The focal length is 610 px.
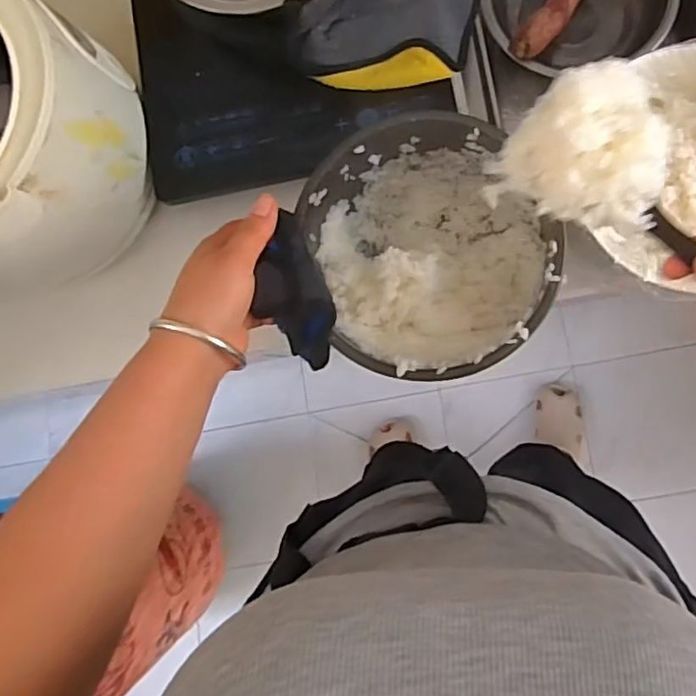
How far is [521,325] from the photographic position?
1.414 feet

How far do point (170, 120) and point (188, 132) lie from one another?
2.1cm

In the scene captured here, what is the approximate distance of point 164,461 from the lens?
0.401 meters

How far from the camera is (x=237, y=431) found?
142.4 centimetres

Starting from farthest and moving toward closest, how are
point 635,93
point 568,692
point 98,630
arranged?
point 98,630 > point 635,93 > point 568,692

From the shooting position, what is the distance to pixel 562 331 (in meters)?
1.351

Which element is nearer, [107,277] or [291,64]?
[291,64]

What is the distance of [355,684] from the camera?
248mm

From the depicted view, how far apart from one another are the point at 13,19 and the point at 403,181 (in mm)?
319

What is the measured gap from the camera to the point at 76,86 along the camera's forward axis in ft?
1.577

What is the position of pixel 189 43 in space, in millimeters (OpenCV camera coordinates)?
(-144, -286, 563)

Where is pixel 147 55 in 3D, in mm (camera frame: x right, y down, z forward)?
(-183, -277, 574)

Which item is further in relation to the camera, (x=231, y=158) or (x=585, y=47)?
(x=585, y=47)

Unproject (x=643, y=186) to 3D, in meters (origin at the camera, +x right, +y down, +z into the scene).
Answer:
(0.168, -0.093, 0.314)

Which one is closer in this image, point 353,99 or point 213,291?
point 213,291

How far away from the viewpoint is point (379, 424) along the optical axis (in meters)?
1.381

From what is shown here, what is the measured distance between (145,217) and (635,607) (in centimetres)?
51.6

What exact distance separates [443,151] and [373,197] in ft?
0.272

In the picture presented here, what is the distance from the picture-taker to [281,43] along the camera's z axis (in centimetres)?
53.9

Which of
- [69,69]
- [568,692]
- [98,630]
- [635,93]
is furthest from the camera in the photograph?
[69,69]

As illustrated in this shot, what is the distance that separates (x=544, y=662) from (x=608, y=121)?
0.844 ft

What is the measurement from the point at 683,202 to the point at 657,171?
14.8cm

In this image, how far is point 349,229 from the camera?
563 millimetres
